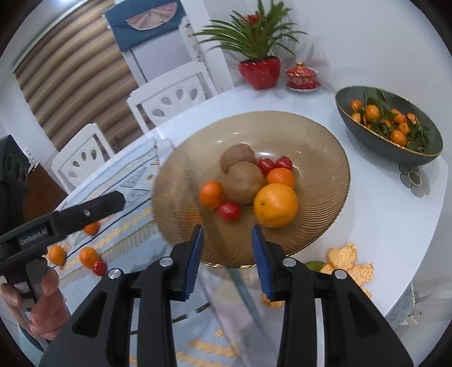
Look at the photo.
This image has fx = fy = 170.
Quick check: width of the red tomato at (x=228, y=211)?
Roughly 3.2 centimetres
